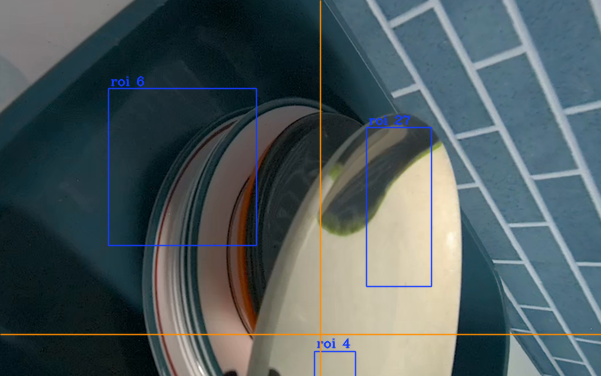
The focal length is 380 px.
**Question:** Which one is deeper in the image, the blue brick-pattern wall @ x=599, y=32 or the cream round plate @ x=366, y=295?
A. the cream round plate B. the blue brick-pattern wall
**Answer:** B

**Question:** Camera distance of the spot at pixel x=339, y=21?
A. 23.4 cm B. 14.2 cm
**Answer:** A

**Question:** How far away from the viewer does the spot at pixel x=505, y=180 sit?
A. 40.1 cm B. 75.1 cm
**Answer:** A

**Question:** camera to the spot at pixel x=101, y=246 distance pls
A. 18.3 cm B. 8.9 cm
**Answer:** A

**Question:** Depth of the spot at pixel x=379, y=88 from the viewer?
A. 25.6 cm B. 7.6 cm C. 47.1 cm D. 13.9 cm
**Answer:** A

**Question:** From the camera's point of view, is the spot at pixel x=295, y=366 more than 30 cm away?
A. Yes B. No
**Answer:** B

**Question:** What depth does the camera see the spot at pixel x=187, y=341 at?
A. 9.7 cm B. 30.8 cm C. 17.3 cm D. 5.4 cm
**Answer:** C

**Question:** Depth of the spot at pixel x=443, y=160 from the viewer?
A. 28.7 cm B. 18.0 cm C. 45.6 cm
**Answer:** B

